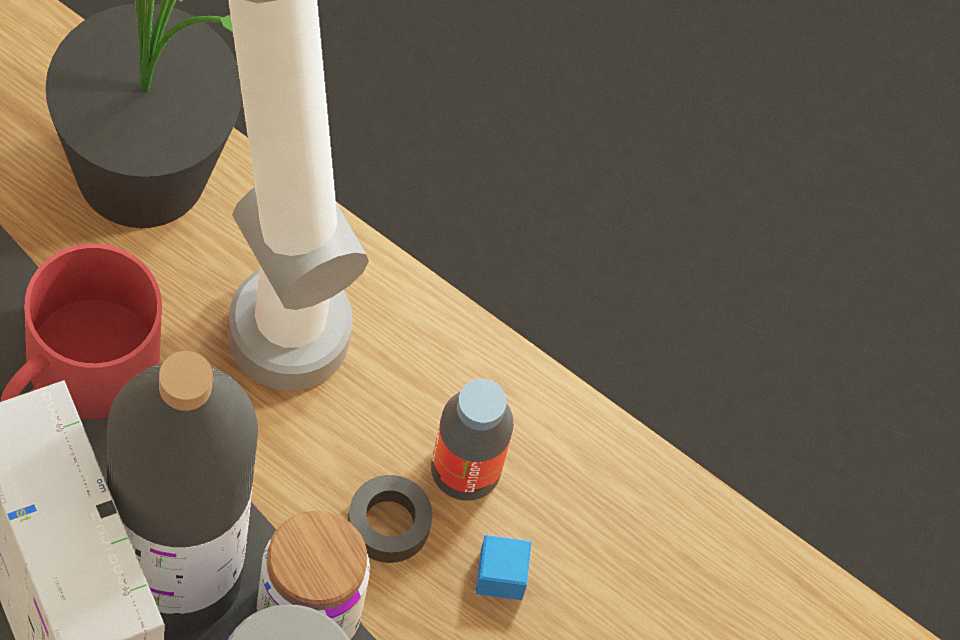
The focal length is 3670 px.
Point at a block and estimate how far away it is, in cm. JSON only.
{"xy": [503, 567], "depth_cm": 234.7}
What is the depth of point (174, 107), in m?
2.368
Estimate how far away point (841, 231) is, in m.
3.451
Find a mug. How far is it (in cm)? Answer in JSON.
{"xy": [89, 326], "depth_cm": 241.6}
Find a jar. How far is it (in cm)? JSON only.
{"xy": [317, 568], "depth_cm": 225.9}
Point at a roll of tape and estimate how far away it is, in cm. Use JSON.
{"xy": [402, 496], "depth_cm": 237.8}
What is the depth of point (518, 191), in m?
3.436
